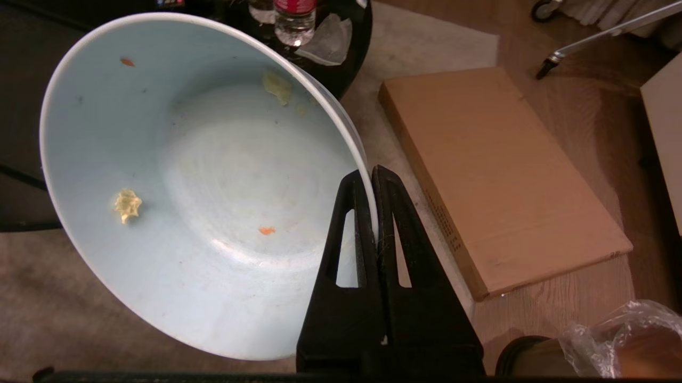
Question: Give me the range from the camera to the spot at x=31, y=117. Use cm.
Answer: About 41.5 centimeters.

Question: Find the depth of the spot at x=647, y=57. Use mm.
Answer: About 1392 millimeters.

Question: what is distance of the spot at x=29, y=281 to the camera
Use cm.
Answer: About 70.5 centimeters.

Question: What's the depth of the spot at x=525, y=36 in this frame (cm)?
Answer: About 134.7 centimeters.

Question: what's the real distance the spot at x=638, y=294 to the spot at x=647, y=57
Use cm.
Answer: About 106.1 centimeters.

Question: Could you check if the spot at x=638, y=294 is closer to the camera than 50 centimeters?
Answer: No.

